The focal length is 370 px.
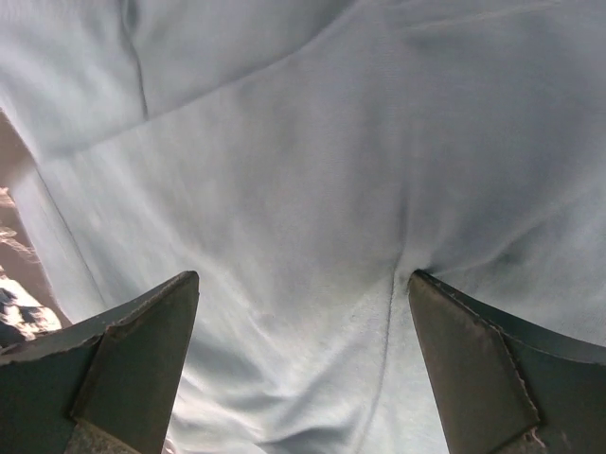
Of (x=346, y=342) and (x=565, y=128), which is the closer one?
(x=565, y=128)

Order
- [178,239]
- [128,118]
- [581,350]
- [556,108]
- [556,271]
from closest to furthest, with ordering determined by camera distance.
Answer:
[581,350] → [556,108] → [556,271] → [128,118] → [178,239]

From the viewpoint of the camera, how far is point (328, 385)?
187mm

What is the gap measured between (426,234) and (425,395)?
3.36 inches

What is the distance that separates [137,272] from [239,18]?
0.144m

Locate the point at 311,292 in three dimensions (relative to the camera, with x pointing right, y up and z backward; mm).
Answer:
(2, -27, -162)

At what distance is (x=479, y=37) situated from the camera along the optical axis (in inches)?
4.11

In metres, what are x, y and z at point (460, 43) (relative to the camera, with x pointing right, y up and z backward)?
(0.045, 0.054, -0.107)

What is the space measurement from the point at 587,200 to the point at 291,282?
0.112 metres

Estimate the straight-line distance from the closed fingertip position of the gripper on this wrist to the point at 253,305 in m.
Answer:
0.044

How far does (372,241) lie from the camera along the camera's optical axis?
141 millimetres

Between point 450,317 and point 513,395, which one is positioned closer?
point 513,395

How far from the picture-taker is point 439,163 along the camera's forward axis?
12.2 cm

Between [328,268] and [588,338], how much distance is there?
10.0 centimetres

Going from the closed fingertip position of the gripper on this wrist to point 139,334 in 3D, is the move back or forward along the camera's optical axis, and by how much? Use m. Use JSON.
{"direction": "back", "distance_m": 0.051}

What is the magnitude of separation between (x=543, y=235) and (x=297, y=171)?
0.088 m

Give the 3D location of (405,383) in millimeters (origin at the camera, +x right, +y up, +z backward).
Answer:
(46, -71, -171)

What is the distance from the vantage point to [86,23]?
5.58 inches

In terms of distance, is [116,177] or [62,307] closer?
[116,177]

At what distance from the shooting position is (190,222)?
6.79 inches

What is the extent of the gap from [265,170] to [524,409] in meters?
0.112

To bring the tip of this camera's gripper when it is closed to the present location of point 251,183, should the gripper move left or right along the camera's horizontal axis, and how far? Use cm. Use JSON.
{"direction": "left", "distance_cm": 2.1}

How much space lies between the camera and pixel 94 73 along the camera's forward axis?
15.3 centimetres

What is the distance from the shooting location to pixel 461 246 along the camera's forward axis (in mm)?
132

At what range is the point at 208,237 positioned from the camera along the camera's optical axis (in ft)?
0.568

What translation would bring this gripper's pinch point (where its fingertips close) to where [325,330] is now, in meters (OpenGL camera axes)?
(0.010, -0.026, -0.020)

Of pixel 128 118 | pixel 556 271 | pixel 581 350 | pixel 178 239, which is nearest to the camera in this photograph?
pixel 581 350
